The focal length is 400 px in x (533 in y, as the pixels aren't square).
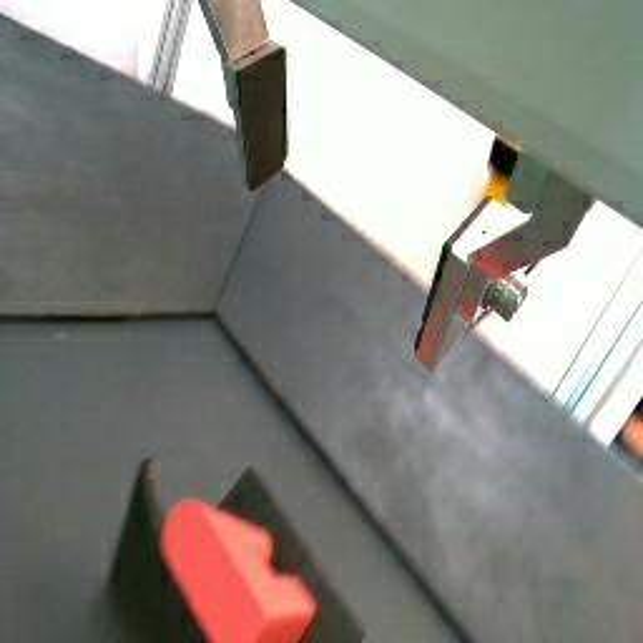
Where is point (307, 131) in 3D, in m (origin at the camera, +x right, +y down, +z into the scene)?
(-0.011, -0.249, 0.678)

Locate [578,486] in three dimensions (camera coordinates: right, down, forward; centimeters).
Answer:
(25.4, 11.7, 37.4)

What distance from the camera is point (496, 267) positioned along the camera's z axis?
0.321 feet

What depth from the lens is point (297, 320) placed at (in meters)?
0.487

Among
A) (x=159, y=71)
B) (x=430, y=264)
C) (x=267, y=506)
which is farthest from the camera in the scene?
(x=159, y=71)

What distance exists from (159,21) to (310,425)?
821 mm

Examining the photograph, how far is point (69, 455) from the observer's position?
27.9 cm

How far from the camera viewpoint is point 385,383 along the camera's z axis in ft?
1.439

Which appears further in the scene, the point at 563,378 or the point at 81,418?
the point at 563,378

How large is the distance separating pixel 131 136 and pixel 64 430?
10.25 inches

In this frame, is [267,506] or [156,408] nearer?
[267,506]

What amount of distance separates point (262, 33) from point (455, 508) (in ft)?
1.158

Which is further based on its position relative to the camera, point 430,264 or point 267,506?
point 430,264

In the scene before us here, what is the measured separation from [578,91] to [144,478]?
0.216 meters

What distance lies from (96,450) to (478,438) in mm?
350

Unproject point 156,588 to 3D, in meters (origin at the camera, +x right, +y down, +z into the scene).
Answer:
(-0.082, 0.103, 0.203)

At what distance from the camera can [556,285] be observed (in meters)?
0.494

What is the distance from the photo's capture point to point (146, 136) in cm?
45.0

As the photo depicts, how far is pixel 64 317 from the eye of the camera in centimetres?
37.5

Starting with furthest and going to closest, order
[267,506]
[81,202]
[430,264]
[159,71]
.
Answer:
1. [159,71]
2. [430,264]
3. [81,202]
4. [267,506]

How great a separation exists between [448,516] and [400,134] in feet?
1.359

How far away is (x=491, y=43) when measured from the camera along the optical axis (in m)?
0.060

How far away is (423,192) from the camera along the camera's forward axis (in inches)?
22.56
